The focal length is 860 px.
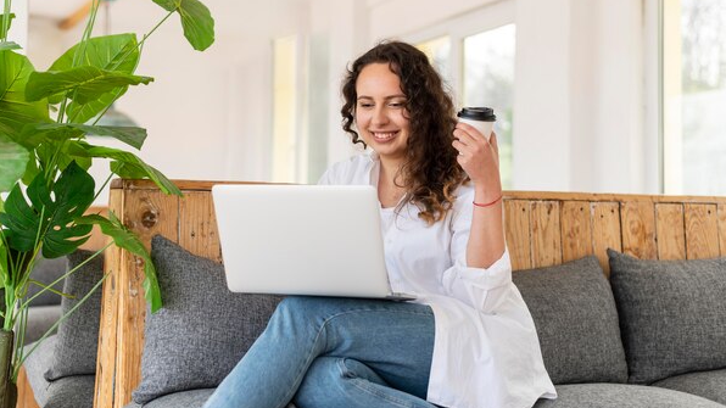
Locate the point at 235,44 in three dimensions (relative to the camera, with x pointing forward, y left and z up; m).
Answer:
(7.85, 1.17, 1.46)

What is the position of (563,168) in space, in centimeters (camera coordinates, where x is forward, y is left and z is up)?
(420, -98, 17)

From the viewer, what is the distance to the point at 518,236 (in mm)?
2392

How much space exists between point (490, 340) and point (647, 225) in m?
1.11

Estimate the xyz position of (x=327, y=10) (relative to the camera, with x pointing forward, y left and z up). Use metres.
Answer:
(6.59, 0.28, 1.49)

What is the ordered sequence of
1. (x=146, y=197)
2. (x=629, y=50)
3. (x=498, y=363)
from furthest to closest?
(x=629, y=50) > (x=146, y=197) > (x=498, y=363)

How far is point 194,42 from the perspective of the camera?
1.95m

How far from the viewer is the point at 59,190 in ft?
5.67

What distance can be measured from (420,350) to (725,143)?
2.68m

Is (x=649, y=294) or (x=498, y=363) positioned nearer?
(x=498, y=363)

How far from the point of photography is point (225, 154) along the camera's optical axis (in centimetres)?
803

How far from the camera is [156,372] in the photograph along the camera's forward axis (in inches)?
72.7

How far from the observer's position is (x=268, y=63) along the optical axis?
7.53 meters

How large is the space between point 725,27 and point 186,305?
9.66 feet

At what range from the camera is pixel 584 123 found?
13.8 feet

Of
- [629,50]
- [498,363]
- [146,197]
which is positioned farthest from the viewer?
[629,50]

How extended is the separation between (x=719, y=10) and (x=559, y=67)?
2.50ft

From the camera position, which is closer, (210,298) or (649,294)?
(210,298)

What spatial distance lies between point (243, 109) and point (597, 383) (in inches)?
241

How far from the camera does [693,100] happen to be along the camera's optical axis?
13.0 feet

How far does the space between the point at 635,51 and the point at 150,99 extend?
4.97 metres

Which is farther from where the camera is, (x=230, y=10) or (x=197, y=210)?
(x=230, y=10)

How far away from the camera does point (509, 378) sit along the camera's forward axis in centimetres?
173
